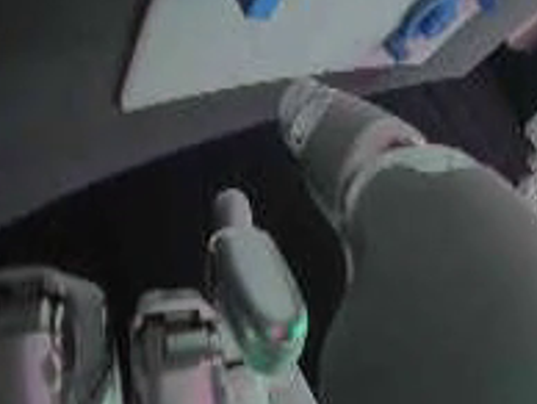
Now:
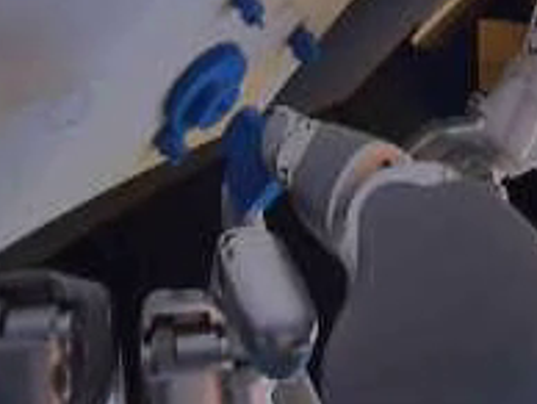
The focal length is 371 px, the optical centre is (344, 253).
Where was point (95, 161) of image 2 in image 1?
[354, 37]
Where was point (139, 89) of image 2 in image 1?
out of view
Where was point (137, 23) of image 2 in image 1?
out of view
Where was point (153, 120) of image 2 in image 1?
[393, 23]
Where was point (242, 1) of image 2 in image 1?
out of view
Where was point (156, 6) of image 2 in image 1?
out of view
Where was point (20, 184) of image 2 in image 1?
[324, 21]
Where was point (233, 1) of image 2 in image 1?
out of view
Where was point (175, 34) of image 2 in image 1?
out of view
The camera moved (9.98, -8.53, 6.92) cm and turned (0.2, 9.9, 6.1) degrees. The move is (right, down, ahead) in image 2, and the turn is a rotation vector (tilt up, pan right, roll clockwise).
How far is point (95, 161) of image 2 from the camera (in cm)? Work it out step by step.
In image 1: (354, 37)
Lens distortion: too large to triangulate
Depth by eye ≈ 19.5 cm
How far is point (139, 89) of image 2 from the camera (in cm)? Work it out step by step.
In image 1: out of view, so can't triangulate
Depth by eye ≈ 17.9 cm
